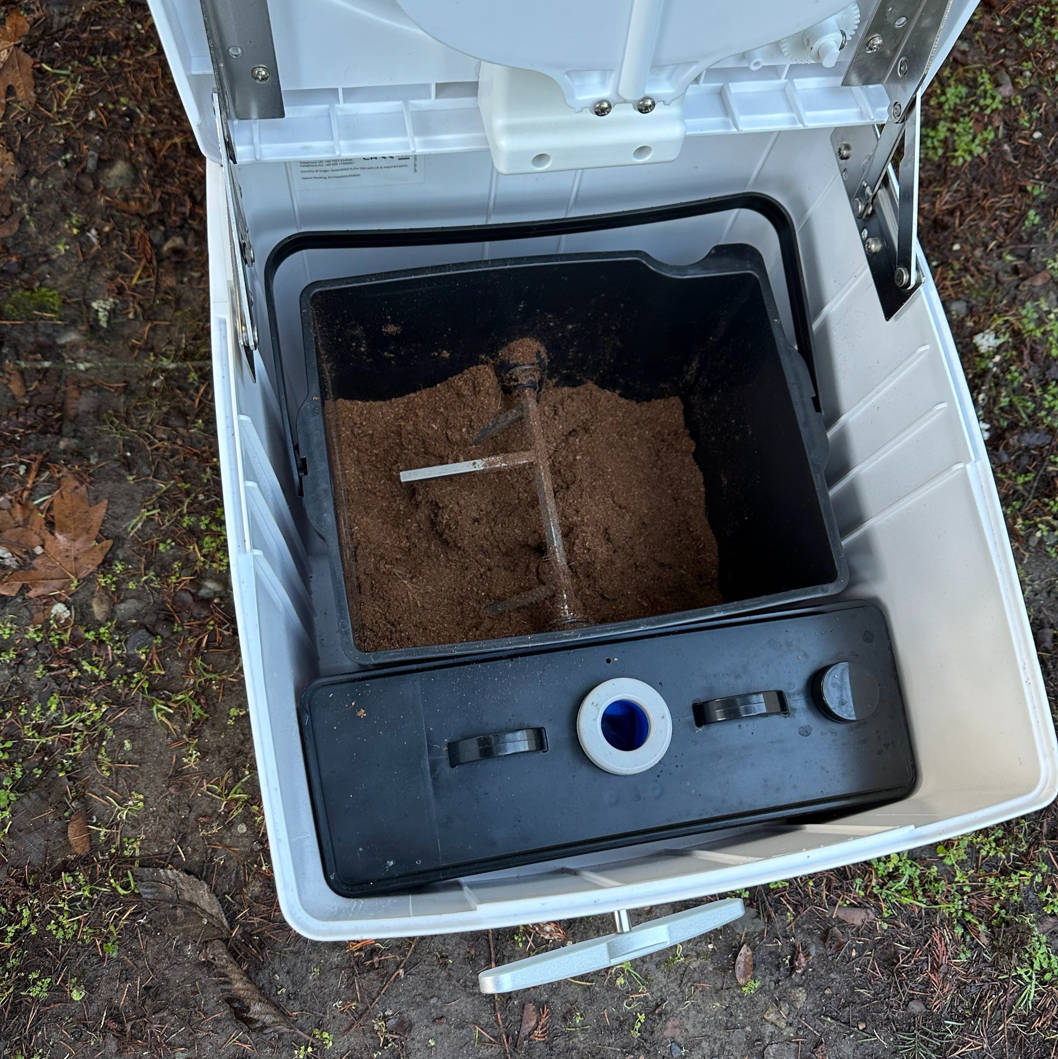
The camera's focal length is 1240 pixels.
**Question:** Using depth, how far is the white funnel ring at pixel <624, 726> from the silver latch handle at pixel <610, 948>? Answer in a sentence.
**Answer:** A string stretched from the white funnel ring at pixel <624, 726> to the silver latch handle at pixel <610, 948> would measure 11.6 cm.

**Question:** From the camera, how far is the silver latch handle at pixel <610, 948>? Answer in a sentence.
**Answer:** The image puts the silver latch handle at pixel <610, 948> at a depth of 63.7 cm.

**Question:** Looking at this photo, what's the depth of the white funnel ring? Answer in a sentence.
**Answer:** The distance between the lens and the white funnel ring is 68.3 cm.

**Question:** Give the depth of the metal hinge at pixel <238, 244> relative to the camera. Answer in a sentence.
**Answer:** In this image, the depth of the metal hinge at pixel <238, 244> is roughly 64.5 cm.

